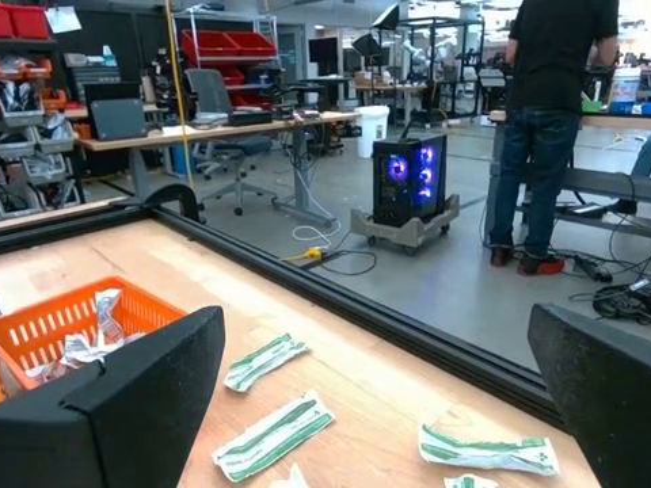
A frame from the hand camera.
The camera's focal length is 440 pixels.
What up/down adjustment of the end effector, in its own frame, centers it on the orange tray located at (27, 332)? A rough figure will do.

Down by 14 cm

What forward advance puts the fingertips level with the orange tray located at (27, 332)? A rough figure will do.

21 cm

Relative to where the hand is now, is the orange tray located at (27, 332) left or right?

Left

